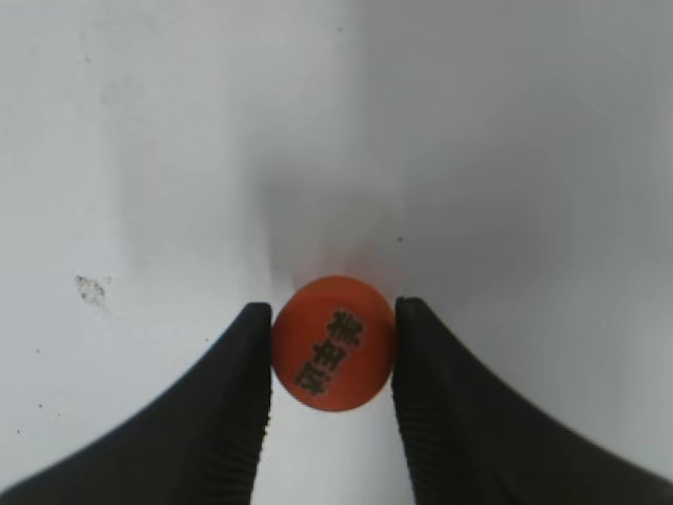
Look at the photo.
The cap at (x=334, y=342) is at a depth of 11.2 cm.
Comparing the spot at (x=113, y=106) with the spot at (x=1, y=325), the object at greater depth is the spot at (x=1, y=325).
The range from the camera to the spot at (x=139, y=179) is 13.0 cm.
The distance from the camera to the spot at (x=198, y=98) comes out to 12.3 cm.
The estimated depth of the spot at (x=495, y=180) from the camera is 12.3 cm.
Measured point to point, the spot at (x=18, y=280) and the cap at (x=334, y=342) are 9.1 cm apart.
The 3D distance between the spot at (x=113, y=106) and the spot at (x=198, y=98) comes to 2.1 cm.
